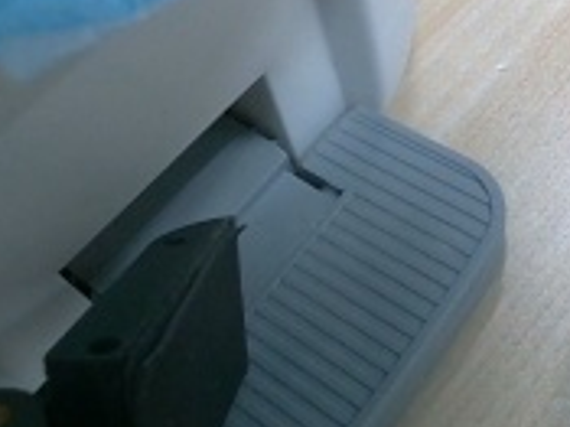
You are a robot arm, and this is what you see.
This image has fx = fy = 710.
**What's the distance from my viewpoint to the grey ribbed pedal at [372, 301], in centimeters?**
11.5 cm

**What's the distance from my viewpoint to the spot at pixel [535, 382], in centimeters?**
10.7 cm

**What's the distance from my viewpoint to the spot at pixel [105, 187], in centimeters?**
8.8 cm

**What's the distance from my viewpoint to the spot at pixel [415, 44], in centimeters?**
15.4 cm

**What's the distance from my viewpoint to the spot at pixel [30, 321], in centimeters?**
8.8 cm

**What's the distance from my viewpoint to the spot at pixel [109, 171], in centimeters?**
9.4 cm

